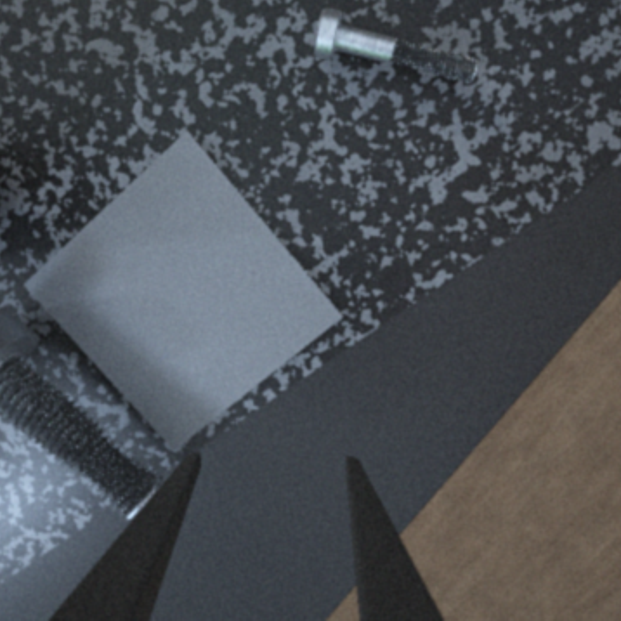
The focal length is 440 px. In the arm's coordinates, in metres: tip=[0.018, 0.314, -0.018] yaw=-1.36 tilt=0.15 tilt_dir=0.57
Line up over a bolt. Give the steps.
Bolt: at (32, 405)
Where the gripper would land: (291, 390)
Error right in the image ≈ -0.092 m
Error up in the image ≈ 0.000 m
Image right, in the arm's axes = (cos(yaw), sin(yaw)) = (cos(-1.36), sin(-1.36)) = (0.209, -0.978)
Image up, in the arm's axes = (-sin(yaw), cos(yaw)) = (0.978, 0.209)
Move = error right * image right + error up * image up = -0.092 * (0.209, -0.978) + 0.000 * (0.978, 0.209) = (-0.019, 0.090) m
Target = tip + move = (0.018, 0.314) + (-0.019, 0.090) = (-0.001, 0.404) m
Length of the move = sqrt((-0.019)^2 + 0.090^2) = 0.092 m
Lined up before the move (within 0.02 m)? 0.092 >= 0.02, so no
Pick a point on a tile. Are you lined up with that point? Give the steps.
Tile: at (183, 294)
Where the gripper would land: (291, 390)
Error right in the image ≈ -0.044 m
Error up in the image ≈ 0.039 m
Image right, in the arm's axes = (cos(yaw), sin(yaw)) = (cos(-1.36), sin(-1.36)) = (0.209, -0.978)
Image up, in the arm's axes = (-sin(yaw), cos(yaw)) = (0.978, 0.209)
Move = error right * image right + error up * image up = -0.044 * (0.209, -0.978) + 0.039 * (0.978, 0.209) = (0.029, 0.051) m
Target = tip + move = (0.018, 0.314) + (0.029, 0.051) = (0.047, 0.365) m
Length of the move = sqrt(0.029^2 + 0.051^2) = 0.059 m
Lined up (within 0.02 m)? 0.059 >= 0.02, so no
